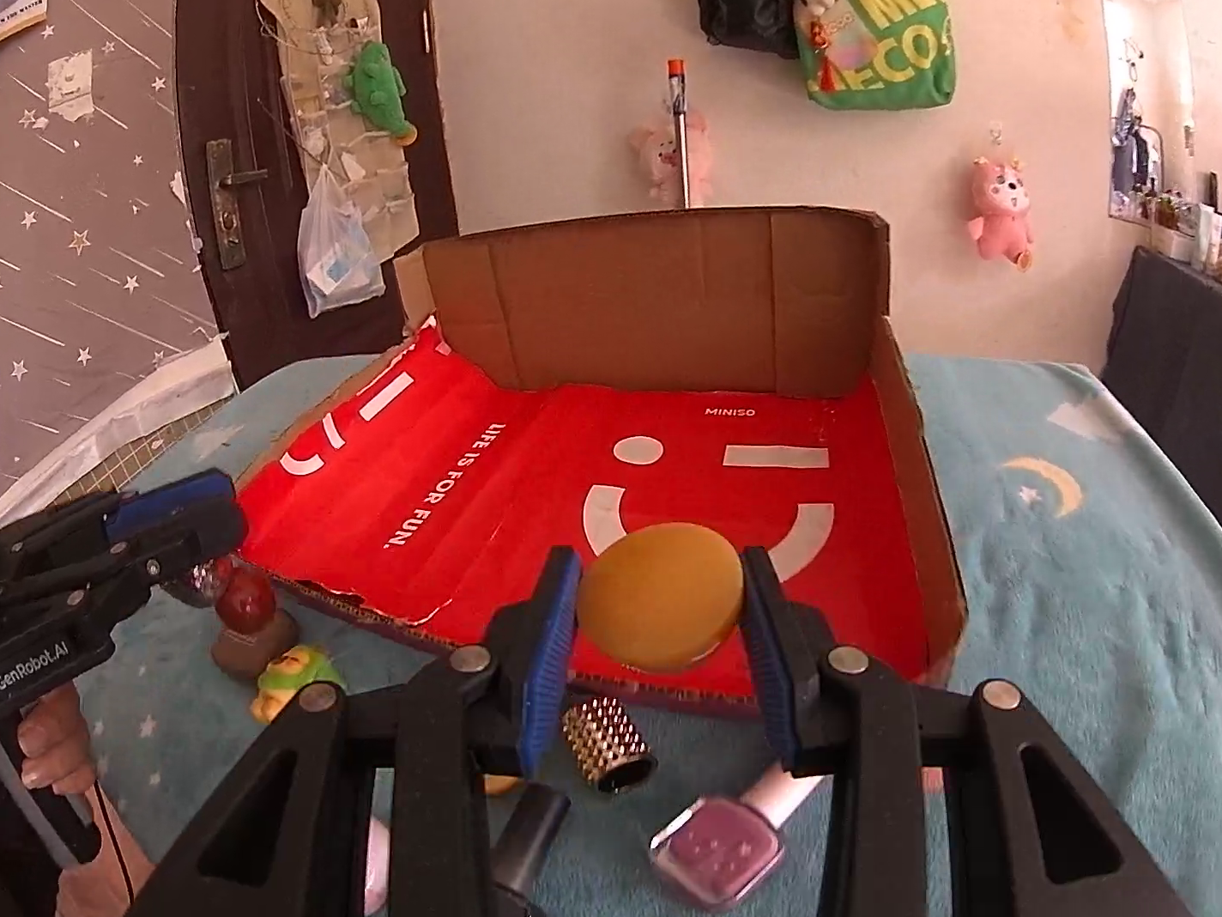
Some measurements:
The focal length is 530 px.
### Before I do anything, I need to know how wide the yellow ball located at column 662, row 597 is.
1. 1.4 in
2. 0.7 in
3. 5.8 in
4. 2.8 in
1. 1.4 in

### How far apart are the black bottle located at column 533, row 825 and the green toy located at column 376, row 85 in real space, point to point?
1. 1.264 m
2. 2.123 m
1. 1.264 m

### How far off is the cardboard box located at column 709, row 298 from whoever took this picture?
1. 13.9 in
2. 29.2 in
1. 13.9 in

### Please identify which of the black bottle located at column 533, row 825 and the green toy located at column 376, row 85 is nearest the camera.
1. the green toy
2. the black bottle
2. the black bottle

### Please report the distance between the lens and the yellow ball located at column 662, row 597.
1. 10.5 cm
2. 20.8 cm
1. 10.5 cm

